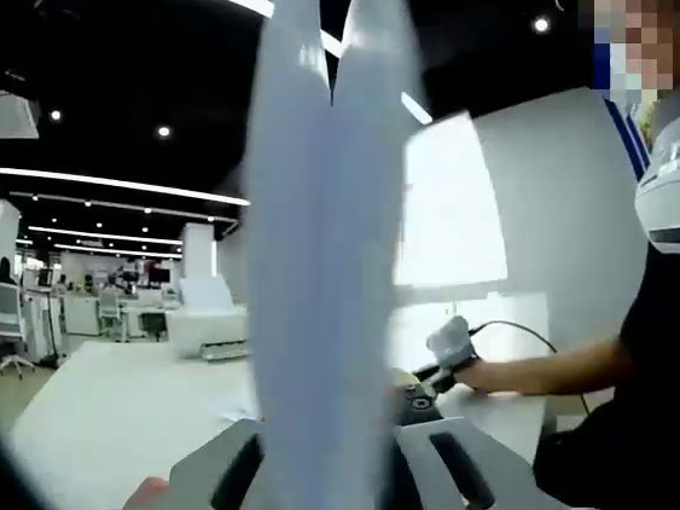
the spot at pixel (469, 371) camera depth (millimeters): 345
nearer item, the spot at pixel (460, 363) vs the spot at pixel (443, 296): spot at pixel (460, 363)
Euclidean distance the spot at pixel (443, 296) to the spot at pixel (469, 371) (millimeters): 2480
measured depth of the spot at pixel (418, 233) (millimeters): 2916
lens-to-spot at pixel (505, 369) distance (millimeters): 321
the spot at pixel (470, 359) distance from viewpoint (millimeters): 352
